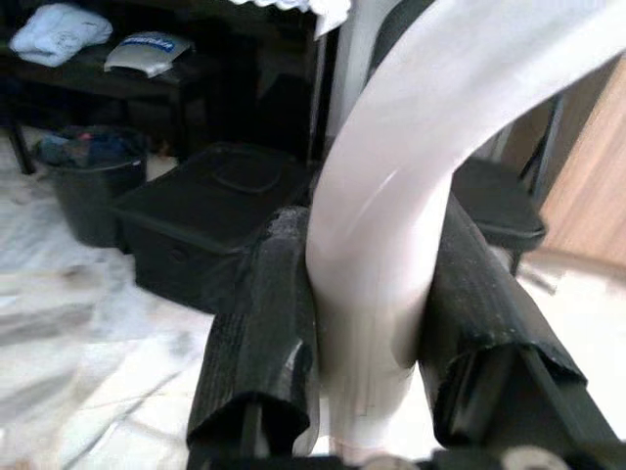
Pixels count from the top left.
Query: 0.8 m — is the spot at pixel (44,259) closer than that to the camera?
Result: no
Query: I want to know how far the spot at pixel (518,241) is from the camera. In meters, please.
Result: 0.736 m
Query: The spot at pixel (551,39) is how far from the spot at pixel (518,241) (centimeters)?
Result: 75.4 cm
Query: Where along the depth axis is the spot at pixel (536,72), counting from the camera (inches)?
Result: 2.7 in
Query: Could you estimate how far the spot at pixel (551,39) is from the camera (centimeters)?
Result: 6.6 cm
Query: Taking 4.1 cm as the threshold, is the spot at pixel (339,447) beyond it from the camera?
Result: yes
